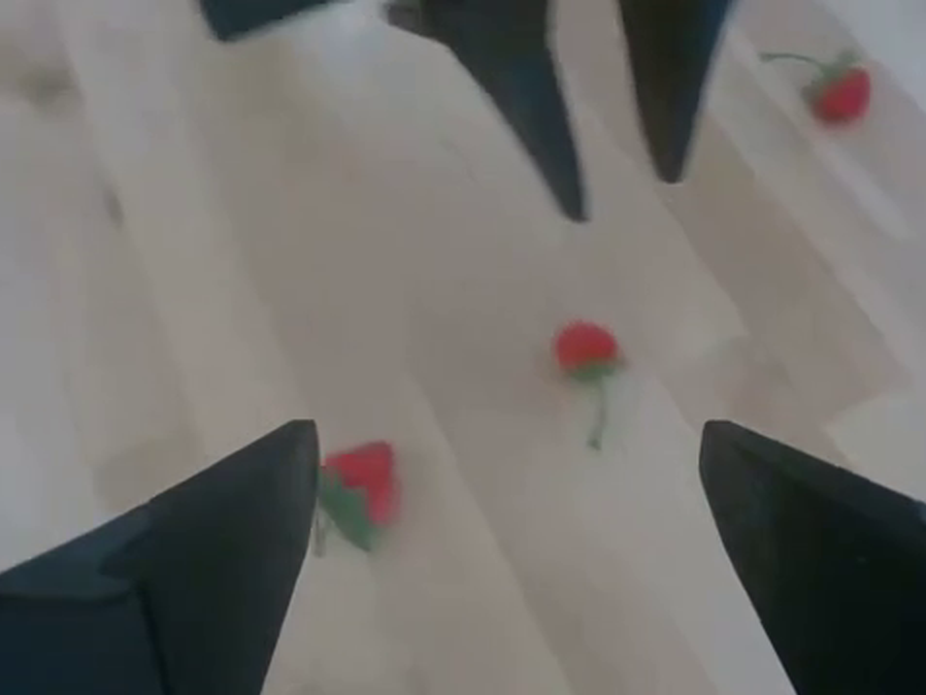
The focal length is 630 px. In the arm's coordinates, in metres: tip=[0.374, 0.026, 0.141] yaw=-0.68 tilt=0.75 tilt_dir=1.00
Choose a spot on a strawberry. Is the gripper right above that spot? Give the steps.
Strawberry: at (362, 482)
Where the gripper would land: (529, 536)
Error right in the picture ≈ -0.060 m
Error up in the picture ≈ 0.016 m
Picture right, in the arm's axes = (cos(yaw), sin(yaw)) = (cos(-0.68), sin(-0.68)) = (0.778, -0.629)
Picture up, in the arm's axes = (-sin(yaw), cos(yaw)) = (0.629, 0.778)
Move = error right × picture right + error up × picture up = -0.060 × (0.778, -0.629) + 0.016 × (0.629, 0.778) = (-0.037, 0.050) m
Target = tip + move = (0.374, 0.026) + (-0.037, 0.050) = (0.337, 0.076) m
Distance to move = √((-0.037)² + 0.050²) = 0.062 m
Lined up (within 0.02 m)? 0.062 ≥ 0.02, so no
